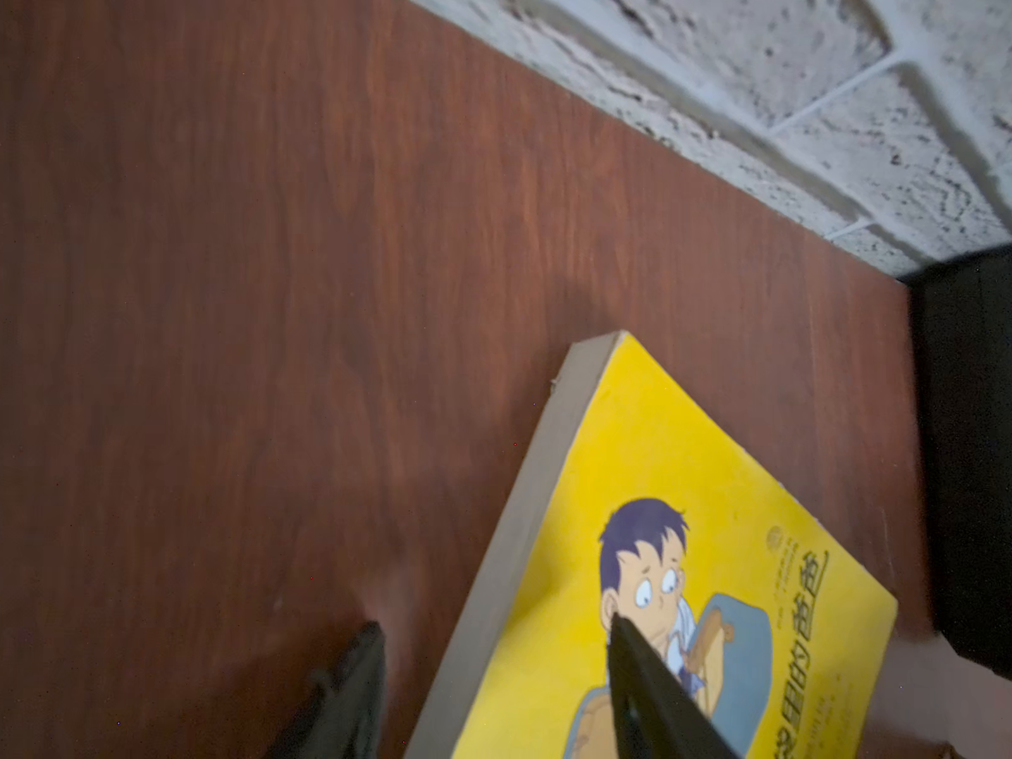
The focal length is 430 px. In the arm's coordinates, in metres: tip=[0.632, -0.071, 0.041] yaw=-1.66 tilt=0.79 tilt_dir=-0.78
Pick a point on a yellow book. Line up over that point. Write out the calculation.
Yellow book: at (691, 473)
Spot straight below the gripper: (501, 628)
Offset right in the picture ≈ 0.067 m
Offset up in the picture ≈ 0.029 m
Picture right, in the arm's axes = (cos(yaw), sin(yaw)) = (cos(-1.66), sin(-1.66)) = (-0.089, -0.996)
Picture up, in the arm's axes = (-sin(yaw), cos(yaw)) = (0.996, -0.089)
Move = offset right * picture right + offset up * picture up = 0.067 * (-0.089, -0.996) + 0.029 * (0.996, -0.089) = (0.023, -0.069) m
Goal = tip + move = (0.632, -0.071) + (0.023, -0.069) = (0.655, -0.140) m
Distance to move = sqrt(0.023^2 + (-0.069)^2) = 0.073 m
Lined up already (within 0.02 m)? 0.073 >= 0.02, so no
